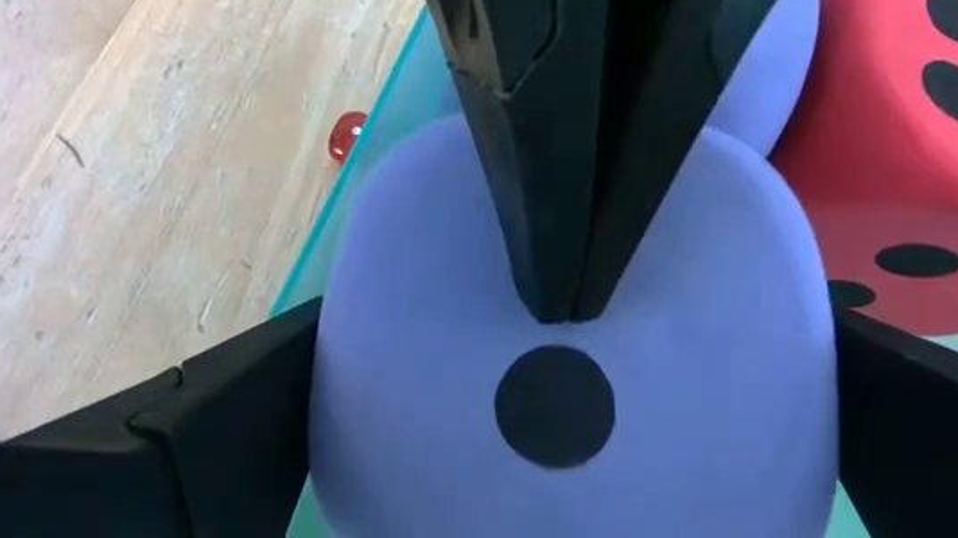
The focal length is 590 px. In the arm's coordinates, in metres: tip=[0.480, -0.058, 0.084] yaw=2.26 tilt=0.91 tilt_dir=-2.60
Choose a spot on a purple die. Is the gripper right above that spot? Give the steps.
Purple die: pixel (714, 287)
Where the gripper would land: (560, 319)
Offset right in the picture ~ 0.015 m
Offset up in the picture ~ -0.006 m, ignoring height (the point only appears above the landing spot because of the viewpoint)
Picture right, in the arm's axes = (cos(yaw), sin(yaw)) = (cos(2.26), sin(2.26)) = (-0.636, 0.772)
Picture up, in the arm's axes = (-sin(yaw), cos(yaw)) = (-0.772, -0.636)
Move = offset right * picture right + offset up * picture up = 0.015 * (-0.636, 0.772) + (-0.006) * (-0.772, -0.636) = (-0.005, 0.015) m
Goal = tip + move = (0.480, -0.058) + (-0.005, 0.015) = (0.475, -0.043) m
Length of the move = sqrt((-0.005)**2 + 0.015**2) = 0.016 m
Lined up (within 0.02 m)? 0.016 < 0.02, so yes
